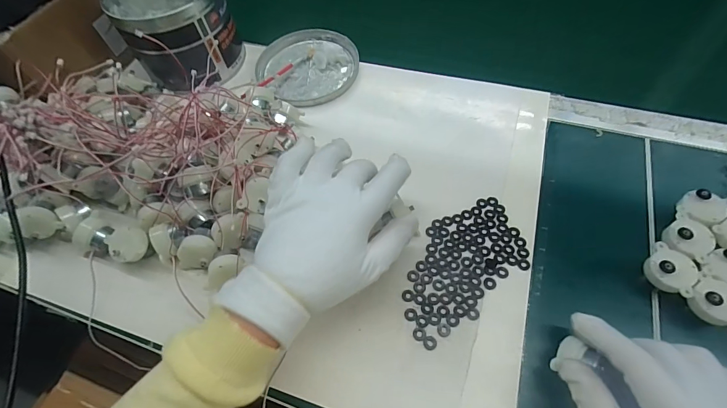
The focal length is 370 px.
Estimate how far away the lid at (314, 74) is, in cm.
47.1
